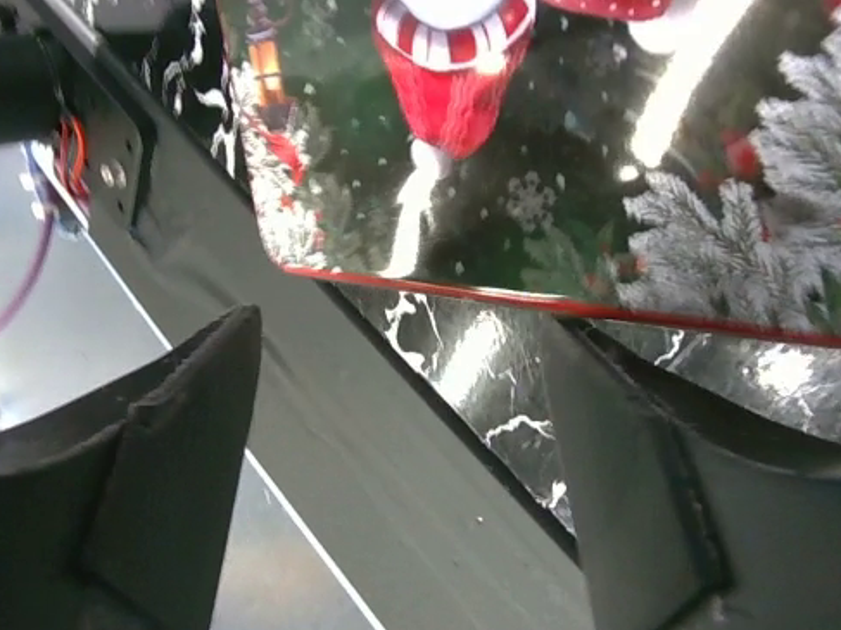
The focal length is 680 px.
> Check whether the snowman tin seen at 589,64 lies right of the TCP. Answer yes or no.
yes
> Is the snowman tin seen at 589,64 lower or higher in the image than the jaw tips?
higher
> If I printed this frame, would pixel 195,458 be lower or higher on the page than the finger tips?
lower
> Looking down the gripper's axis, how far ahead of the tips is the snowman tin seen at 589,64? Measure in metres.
0.012
